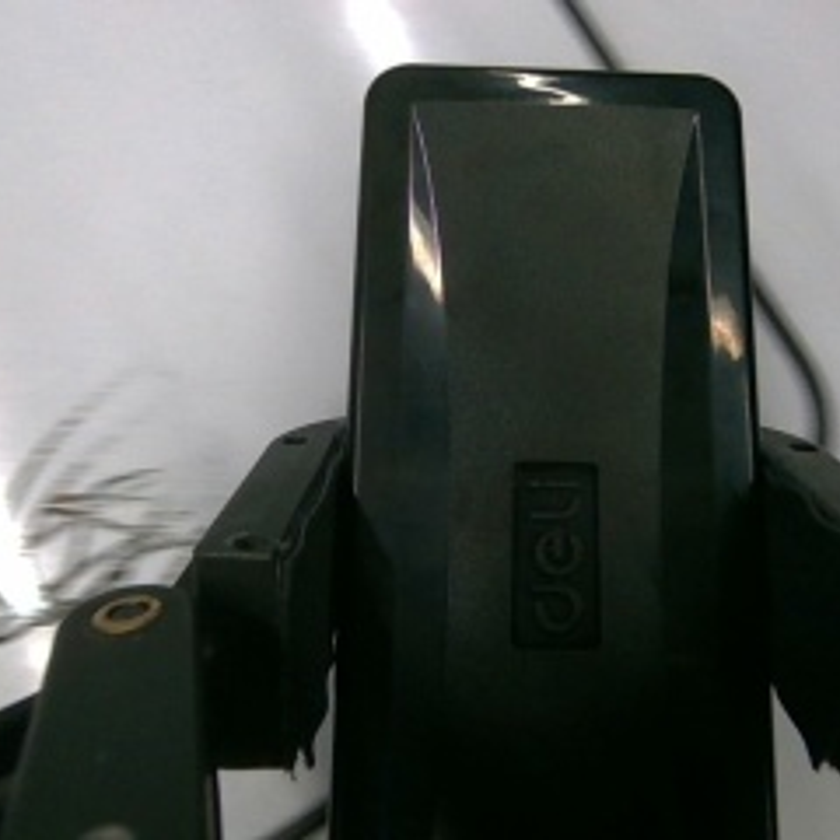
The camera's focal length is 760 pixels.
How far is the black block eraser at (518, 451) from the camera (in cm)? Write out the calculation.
True span ~ 4.4 cm
Endpoints: (351, 451), (754, 451)
Span in the image = 754 - 351 = 403 px
Depth = focal length * true span / span in the image = 760 * 4.4 / 403 = 8.3 cm
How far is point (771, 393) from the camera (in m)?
0.131
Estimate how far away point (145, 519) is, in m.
0.114
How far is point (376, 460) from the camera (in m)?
0.083
